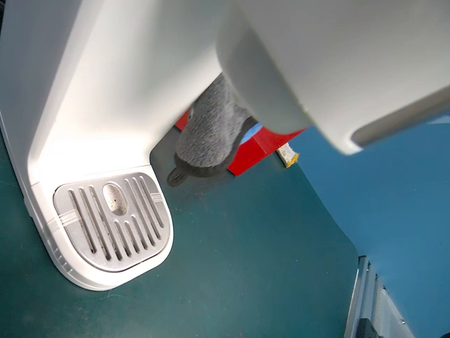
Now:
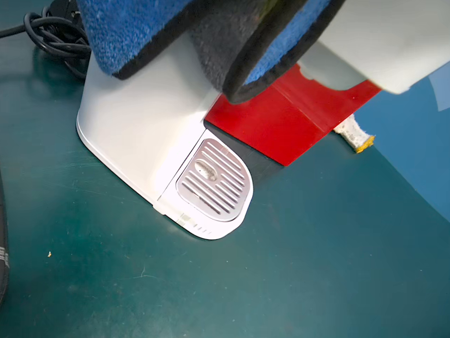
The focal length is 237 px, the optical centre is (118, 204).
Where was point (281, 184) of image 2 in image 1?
[233, 193]
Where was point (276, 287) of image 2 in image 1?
[229, 295]
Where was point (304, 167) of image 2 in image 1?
[250, 177]
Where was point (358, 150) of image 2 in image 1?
[287, 165]
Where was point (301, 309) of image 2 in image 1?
[248, 314]
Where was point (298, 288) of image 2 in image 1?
[246, 293]
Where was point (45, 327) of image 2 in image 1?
out of view
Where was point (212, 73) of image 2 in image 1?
moved
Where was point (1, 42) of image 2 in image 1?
out of view
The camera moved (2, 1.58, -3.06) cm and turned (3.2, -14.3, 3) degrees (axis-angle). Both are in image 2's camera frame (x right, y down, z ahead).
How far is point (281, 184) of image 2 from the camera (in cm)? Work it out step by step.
Same point in image 1: (233, 193)
Lens distortion: small
Corrected for the turn = (233, 193) rotated by (-3.2, 14.3, -3) degrees = (317, 197)
Parallax in x = 317 - 281 = 36 px
Pixels from centre = 317 - 118 = 199 px
Depth = (focal length * move right - pixels from centre * move ahead) / parallax = (237 * 2 - 199 * (-3.06)) / 36 = (474 - (-608.94)) / 36 = 1082.94 / 36 = 30.1 cm
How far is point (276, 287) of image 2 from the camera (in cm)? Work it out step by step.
Same point in image 1: (229, 295)
Lens distortion: small, but non-square pixels can throw off triangulation
Depth by eye: about 23.3 cm
